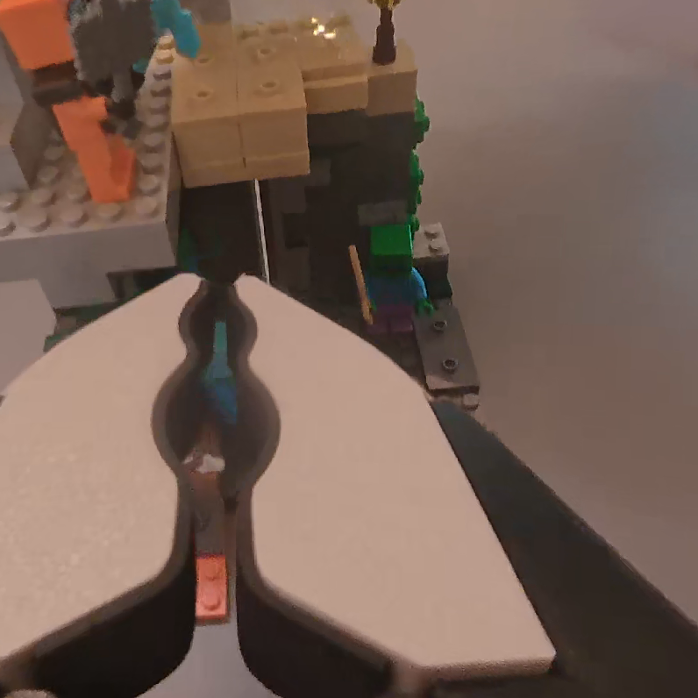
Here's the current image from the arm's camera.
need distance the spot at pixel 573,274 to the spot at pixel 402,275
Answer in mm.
78 mm
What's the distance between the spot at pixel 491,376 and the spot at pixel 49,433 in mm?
177 mm
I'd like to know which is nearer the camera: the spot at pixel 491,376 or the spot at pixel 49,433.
the spot at pixel 49,433
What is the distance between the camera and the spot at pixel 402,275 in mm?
223 mm
